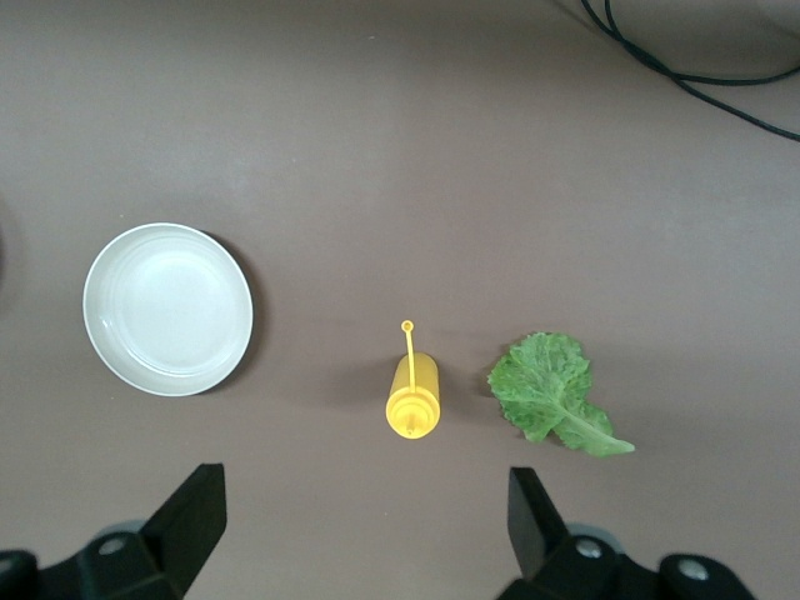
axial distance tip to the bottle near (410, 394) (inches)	9.9
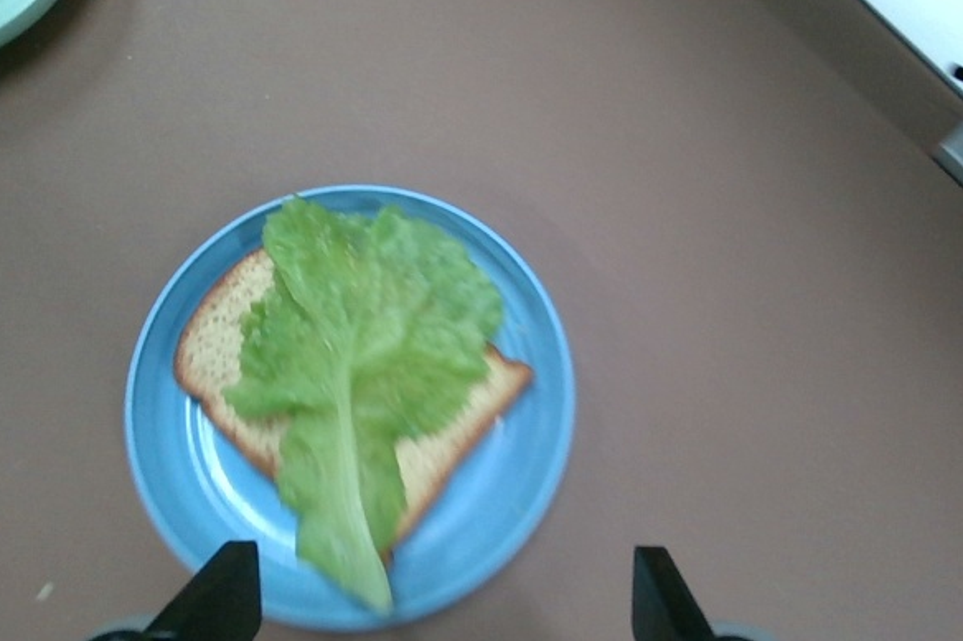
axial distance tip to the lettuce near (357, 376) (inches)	4.2
